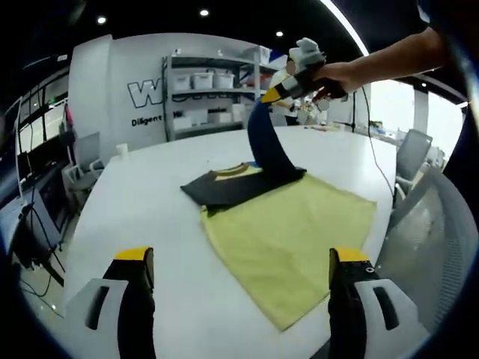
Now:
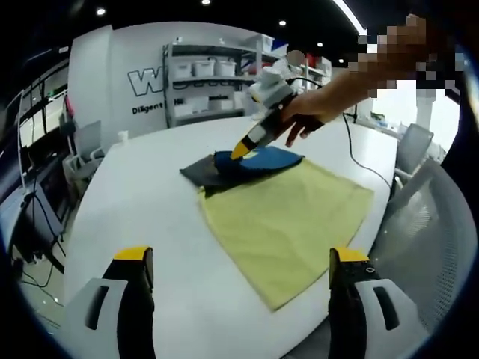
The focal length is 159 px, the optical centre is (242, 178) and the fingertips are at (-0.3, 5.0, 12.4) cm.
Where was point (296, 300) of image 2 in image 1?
[303, 320]
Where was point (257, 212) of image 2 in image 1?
[260, 230]
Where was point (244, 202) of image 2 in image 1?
[247, 221]
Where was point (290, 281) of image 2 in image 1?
[296, 301]
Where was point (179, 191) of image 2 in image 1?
[180, 208]
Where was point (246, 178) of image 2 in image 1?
[248, 195]
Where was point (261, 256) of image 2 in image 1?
[266, 277]
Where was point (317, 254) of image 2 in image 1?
[322, 272]
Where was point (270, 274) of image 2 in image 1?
[276, 296]
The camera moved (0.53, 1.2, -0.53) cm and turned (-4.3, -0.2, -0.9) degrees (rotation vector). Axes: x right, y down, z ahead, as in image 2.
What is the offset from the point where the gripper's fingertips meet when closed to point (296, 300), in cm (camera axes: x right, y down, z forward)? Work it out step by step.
Same point in image 1: (303, 320)
Lens distortion: too large to triangulate
Depth ≈ 13.4 cm
Right of the camera ≈ 6.2 cm
Down from the camera ≈ 13.9 cm
From the fingertips = (right, down, depth) - fingertips = (6.2, 13.9, 13.4) - (-0.3, 5.0, 12.4) = (6.5, 8.9, 1.0) cm
Would closing now pinch that exact spot? no
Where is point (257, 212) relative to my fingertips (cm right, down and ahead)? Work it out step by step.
Same point in image 1: (260, 230)
Lens distortion: small
With the camera's turn undone = (260, 230) rotated by (4.3, 0.2, 0.9) degrees = (259, 217)
Disparity in y = 217 - 212 = 5 px, too small to triangulate
Depth ≈ 27.1 cm
Right of the camera = (x - centre x) · depth / focal length = (257 - 242) · 27.1 / 159 = 2.6 cm
Down from the camera = (y - centre y) · depth / focal length = (212 - 178) · 27.1 / 159 = 5.8 cm
From the fingertips = (right, down, depth) - fingertips = (2.6, 5.8, 27.1) - (-0.3, 5.0, 12.4) = (2.9, 0.8, 14.7) cm
Would closing now pinch that exact spot? no
